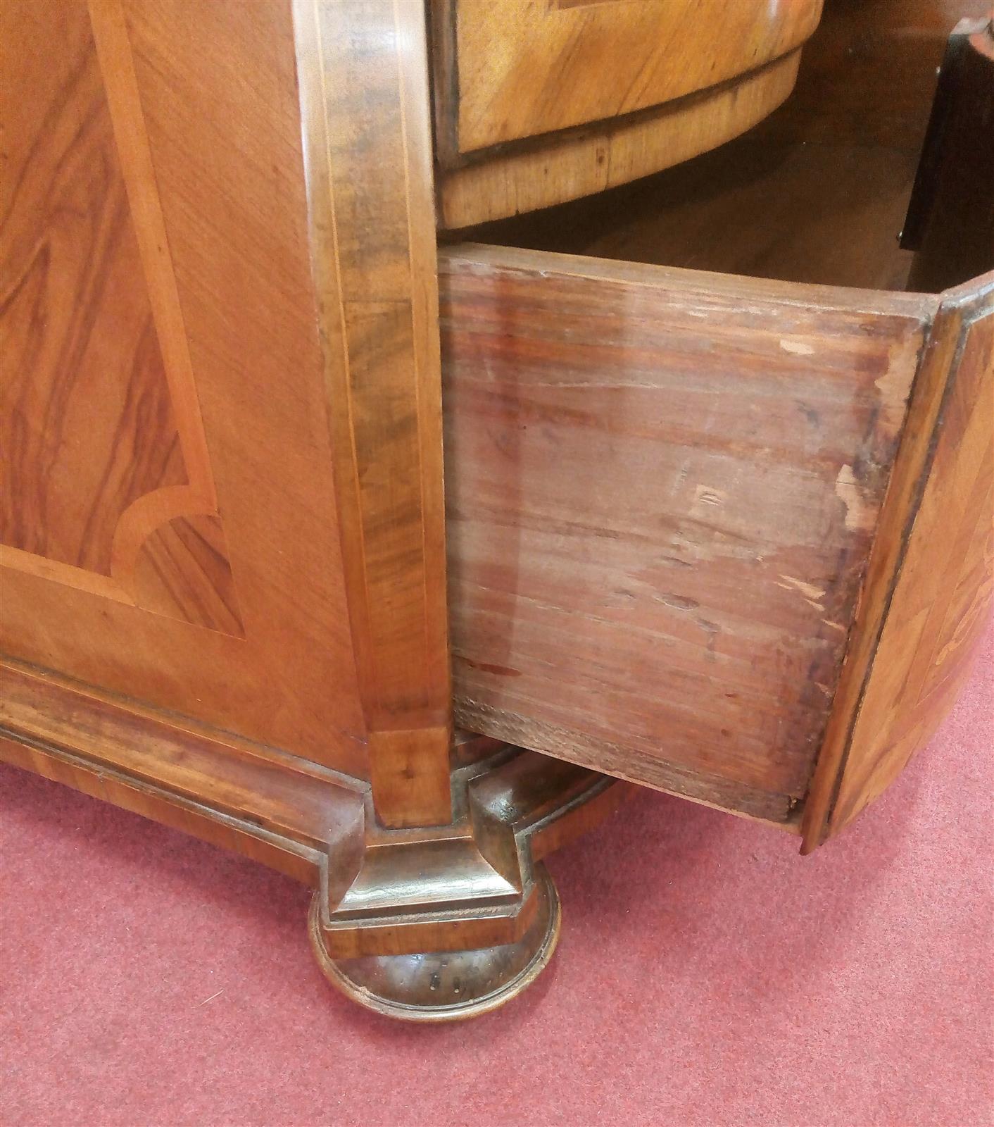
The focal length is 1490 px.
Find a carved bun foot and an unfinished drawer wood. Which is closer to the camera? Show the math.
Carved bun foot: pixel (445, 968), depth ≈ 75.0 cm
Unfinished drawer wood: pixel (662, 512), depth ≈ 58.6 cm
Comparison: 58.6 < 75.0
Closer to the camera: unfinished drawer wood
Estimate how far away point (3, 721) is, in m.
0.816
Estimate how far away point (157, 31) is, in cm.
54.5
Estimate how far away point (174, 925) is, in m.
0.821
